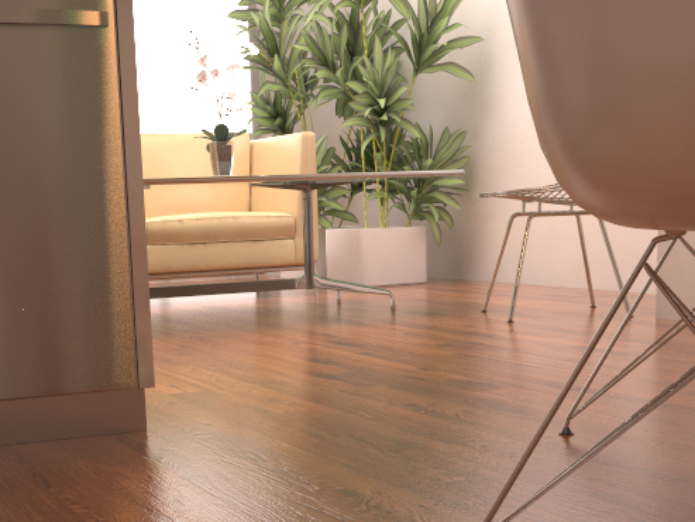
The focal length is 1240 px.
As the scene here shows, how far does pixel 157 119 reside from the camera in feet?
25.7

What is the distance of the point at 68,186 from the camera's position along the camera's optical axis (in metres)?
2.46

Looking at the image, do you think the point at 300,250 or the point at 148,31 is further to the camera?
the point at 148,31

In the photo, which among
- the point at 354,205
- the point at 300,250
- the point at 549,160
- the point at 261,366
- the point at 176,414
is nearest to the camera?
the point at 549,160

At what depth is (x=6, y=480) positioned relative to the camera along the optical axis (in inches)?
82.6

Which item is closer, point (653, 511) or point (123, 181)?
point (653, 511)

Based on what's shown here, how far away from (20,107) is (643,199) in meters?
1.47

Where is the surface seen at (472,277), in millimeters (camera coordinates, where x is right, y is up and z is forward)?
(695, -97, 7051)

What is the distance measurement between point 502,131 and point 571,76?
5.50 meters

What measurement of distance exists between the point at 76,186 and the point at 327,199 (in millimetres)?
4849

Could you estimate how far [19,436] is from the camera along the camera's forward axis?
2.44 meters

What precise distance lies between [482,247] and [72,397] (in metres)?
4.66

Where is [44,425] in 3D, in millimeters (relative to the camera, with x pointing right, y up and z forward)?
(-611, -327, 2463)

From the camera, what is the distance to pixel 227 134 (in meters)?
5.12

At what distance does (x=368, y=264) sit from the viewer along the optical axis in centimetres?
670

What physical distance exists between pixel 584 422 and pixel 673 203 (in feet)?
4.31

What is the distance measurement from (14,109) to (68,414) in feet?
1.97

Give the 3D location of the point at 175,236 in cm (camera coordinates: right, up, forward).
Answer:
(-82, 12, 596)

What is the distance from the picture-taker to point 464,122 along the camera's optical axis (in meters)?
7.08

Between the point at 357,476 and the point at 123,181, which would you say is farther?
the point at 123,181

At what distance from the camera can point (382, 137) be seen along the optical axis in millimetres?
6594

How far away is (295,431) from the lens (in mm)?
2504

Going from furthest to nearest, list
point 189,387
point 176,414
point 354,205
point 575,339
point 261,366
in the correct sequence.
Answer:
point 354,205
point 575,339
point 261,366
point 189,387
point 176,414
